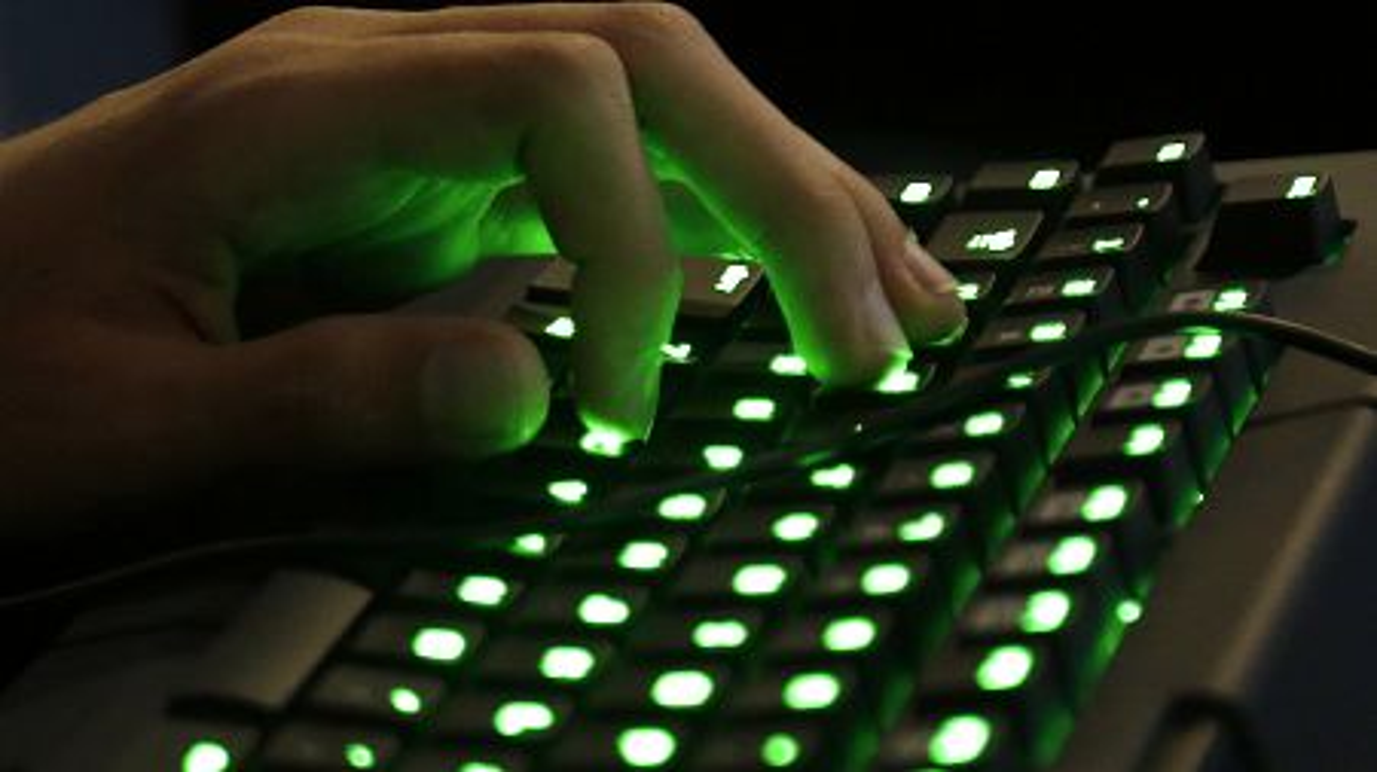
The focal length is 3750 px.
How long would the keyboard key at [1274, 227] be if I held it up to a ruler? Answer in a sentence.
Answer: Taking its longest dimension, the keyboard key at [1274, 227] measures about 1.8cm.
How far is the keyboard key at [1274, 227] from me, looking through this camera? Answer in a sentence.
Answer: In this image, the depth of the keyboard key at [1274, 227] is roughly 46.7cm.
